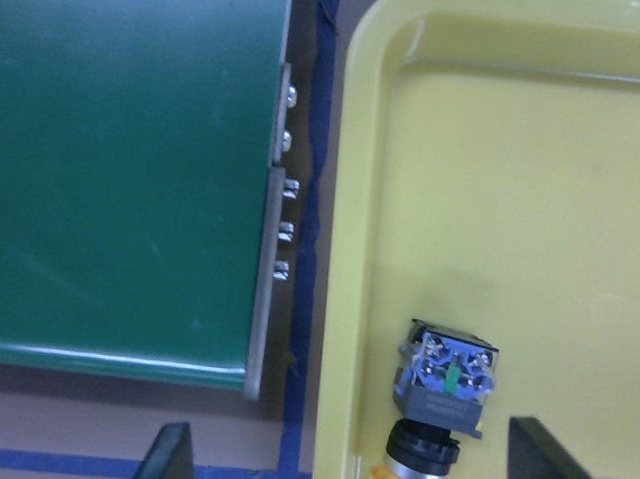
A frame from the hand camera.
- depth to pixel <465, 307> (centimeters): 25.0
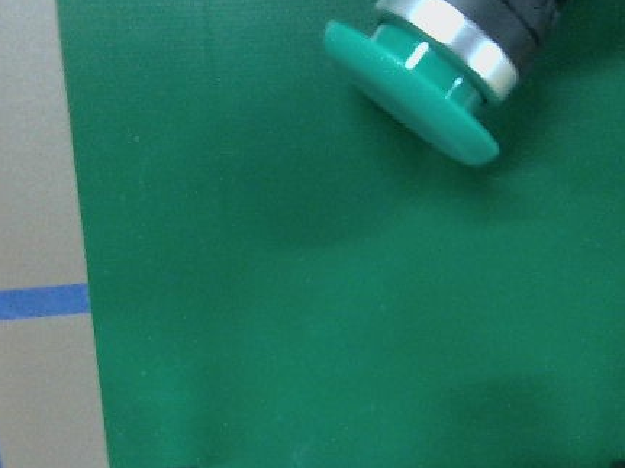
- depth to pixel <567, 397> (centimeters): 14.5
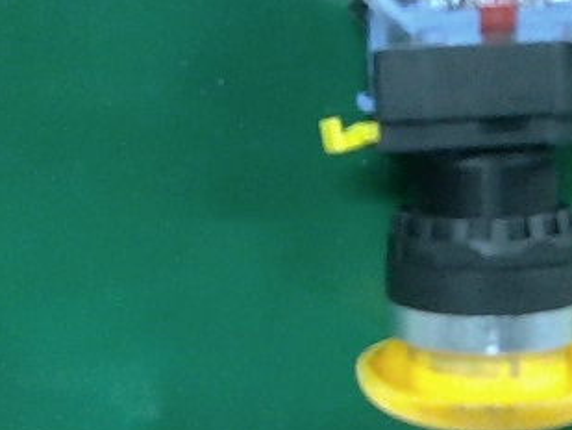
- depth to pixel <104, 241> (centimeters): 14.2
